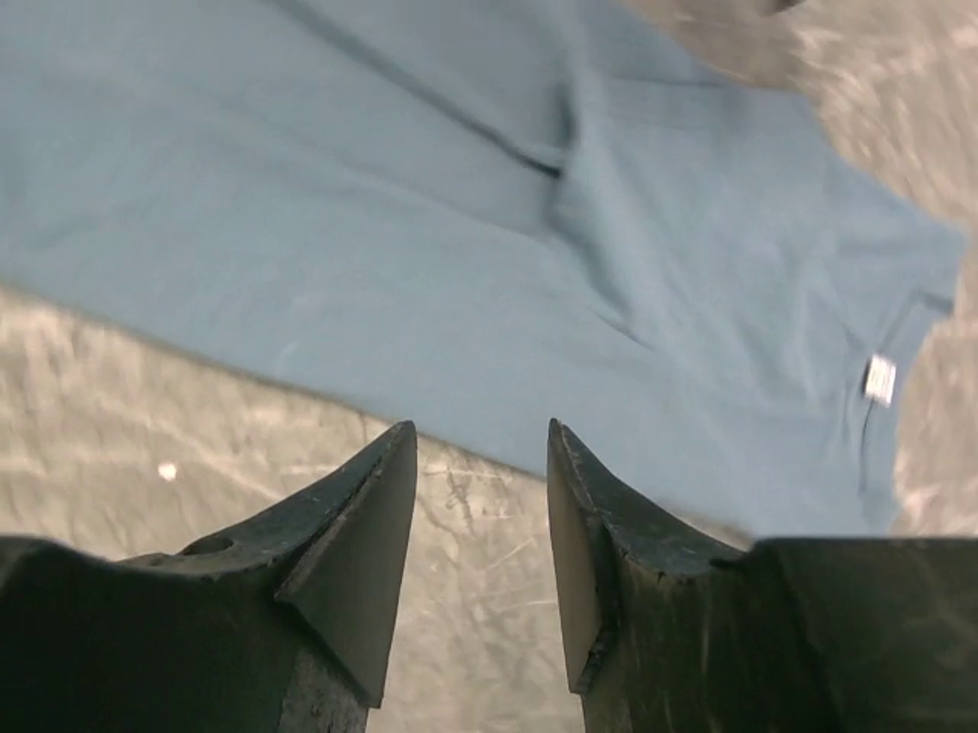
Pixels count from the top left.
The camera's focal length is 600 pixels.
Scanning the photo from the right edge inward, does the hem @ (460, 437) show up later than the white neck label @ (879, 377)? Format: JSON
Answer:
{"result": "yes"}
Starting above the white neck label @ (879, 377), does the gripper need to move right in the image to reach the hem @ (460, 437)? Format: JSON
Answer:
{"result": "no"}
